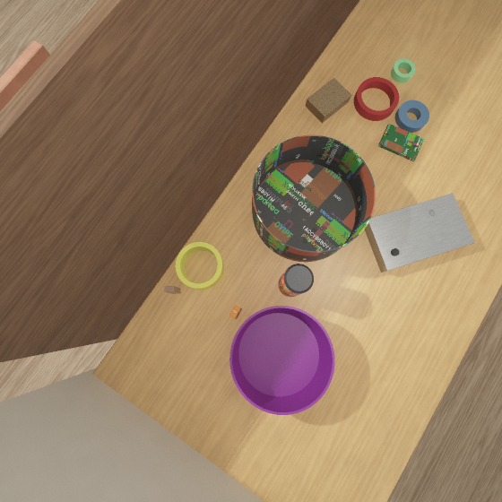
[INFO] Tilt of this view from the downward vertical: 10 deg
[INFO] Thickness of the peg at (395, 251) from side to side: 0.015 meters
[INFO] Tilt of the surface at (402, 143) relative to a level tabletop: 0 deg
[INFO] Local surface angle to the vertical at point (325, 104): 90 deg
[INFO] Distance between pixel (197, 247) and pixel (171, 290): 0.106 meters
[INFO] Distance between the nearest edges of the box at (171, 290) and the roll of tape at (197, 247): 0.015 meters
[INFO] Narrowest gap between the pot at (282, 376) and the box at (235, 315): 0.017 meters
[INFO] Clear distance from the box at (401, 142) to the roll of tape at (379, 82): 0.017 meters
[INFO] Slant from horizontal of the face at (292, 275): 1 deg
